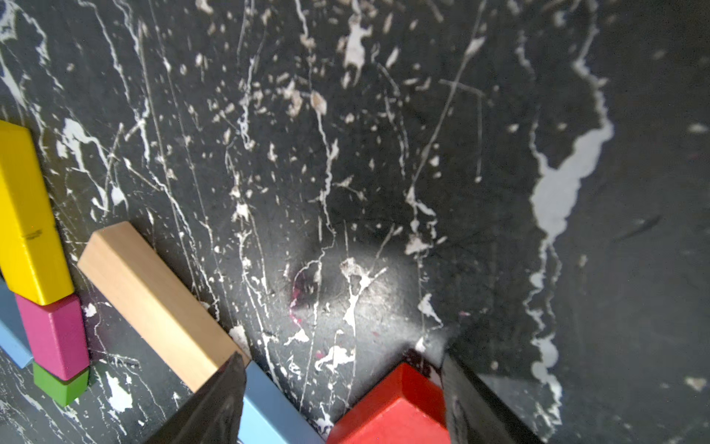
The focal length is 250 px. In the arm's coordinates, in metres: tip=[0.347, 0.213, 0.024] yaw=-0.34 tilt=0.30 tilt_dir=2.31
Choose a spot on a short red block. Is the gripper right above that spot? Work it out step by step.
Short red block: at (53, 322)
Going straight down, the gripper lands at: (354, 341)
Offset right in the image: about -0.180 m
Offset up in the image: about -0.020 m, after correcting for the viewing angle (in raw pixels, the point is above the landing spot)
Image right, in the arm's axes = (cos(yaw), sin(yaw)) = (cos(-0.34), sin(-0.34)) = (0.943, -0.333)
Image up, in the arm's axes = (-sin(yaw), cos(yaw)) = (0.333, 0.943)
Move = offset right * image right + offset up * image up = -0.180 * (0.943, -0.333) + (-0.020) * (0.333, 0.943) = (-0.176, 0.041) m
Target = tip + move = (0.347, 0.213) + (-0.176, 0.041) = (0.171, 0.254) m
Length of the move = sqrt((-0.176)^2 + 0.041^2) = 0.181 m
Lined up (within 0.02 m)? 0.181 >= 0.02, so no
